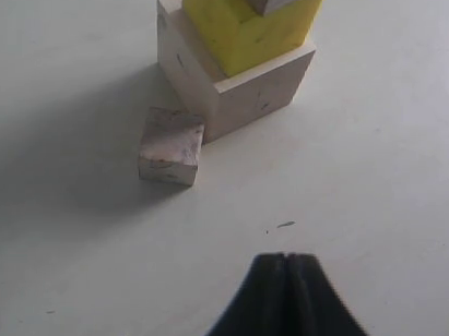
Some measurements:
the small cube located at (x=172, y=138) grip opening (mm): 38
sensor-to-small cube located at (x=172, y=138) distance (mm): 361
